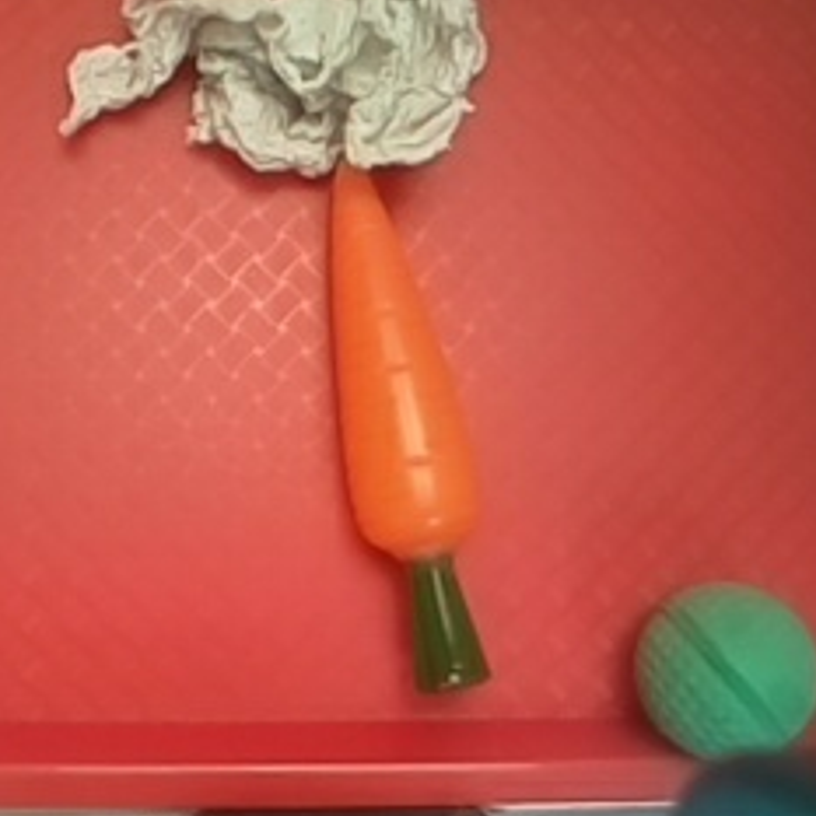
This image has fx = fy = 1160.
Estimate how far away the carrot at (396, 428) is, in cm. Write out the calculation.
True size ≈ 2.8 cm
Opposite edges: (341, 437), (462, 419)
Size in pixels = √((462 - 341)² + (437 - 419)²) = 122 px
Depth = focal length × true size / size in pixels = 1160 × 2.8 / 122 = 26.6 cm
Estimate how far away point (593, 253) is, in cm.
28.7
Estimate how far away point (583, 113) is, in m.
0.289
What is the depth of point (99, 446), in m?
0.281
